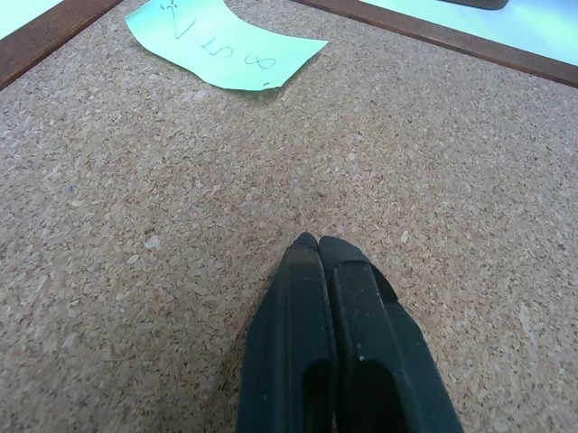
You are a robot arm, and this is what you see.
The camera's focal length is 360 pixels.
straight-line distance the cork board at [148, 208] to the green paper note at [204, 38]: 9.3 cm.
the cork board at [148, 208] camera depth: 10.6 cm.
